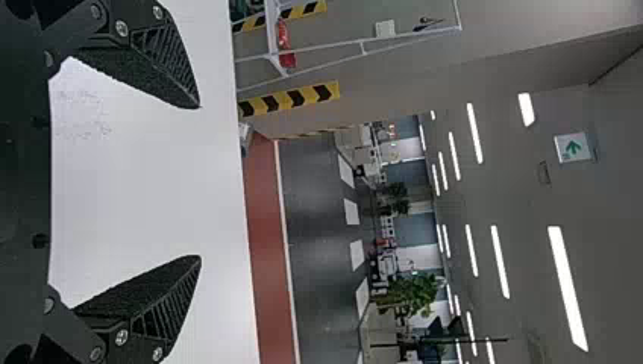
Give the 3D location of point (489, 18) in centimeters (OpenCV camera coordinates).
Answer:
(100.3, -99.8, 201.5)

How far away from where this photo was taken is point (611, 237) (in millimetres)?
2608

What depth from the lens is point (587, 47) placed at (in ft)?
6.572

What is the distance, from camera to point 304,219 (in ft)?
12.598

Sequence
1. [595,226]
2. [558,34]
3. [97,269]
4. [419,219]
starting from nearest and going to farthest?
[97,269]
[558,34]
[595,226]
[419,219]

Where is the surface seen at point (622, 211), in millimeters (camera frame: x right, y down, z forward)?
(2215, 232, 2442)

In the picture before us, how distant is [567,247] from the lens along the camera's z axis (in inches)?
131.23

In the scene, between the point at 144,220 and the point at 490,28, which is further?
the point at 490,28

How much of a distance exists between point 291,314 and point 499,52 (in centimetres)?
263.6

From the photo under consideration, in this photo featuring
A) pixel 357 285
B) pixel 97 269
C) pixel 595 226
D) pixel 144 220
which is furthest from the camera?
pixel 357 285

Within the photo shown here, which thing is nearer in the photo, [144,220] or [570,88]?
[144,220]

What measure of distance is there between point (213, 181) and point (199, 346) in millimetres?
227

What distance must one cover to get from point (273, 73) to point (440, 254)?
983.4 cm

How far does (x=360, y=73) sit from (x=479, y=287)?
24.273ft

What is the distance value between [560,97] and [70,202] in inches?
148.16

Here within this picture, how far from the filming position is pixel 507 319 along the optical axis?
5921 millimetres

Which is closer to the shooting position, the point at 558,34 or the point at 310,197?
the point at 558,34

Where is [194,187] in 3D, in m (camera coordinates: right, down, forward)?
(-0.183, 0.009, 0.457)

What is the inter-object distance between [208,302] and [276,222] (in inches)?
101.89

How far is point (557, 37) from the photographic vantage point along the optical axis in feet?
6.274

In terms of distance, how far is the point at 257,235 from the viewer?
8.350ft

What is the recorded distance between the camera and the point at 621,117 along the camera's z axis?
231.7cm

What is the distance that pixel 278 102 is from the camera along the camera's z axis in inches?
90.72
